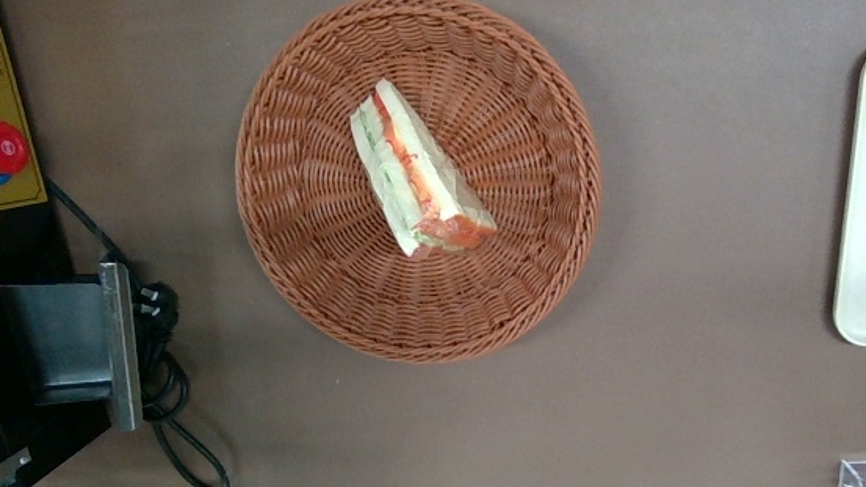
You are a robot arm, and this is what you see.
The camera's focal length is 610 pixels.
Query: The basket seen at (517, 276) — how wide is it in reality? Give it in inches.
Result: 11.6 inches.
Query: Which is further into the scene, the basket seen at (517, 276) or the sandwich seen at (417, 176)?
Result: The basket.
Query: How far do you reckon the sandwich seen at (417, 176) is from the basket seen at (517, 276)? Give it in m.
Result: 0.145 meters.
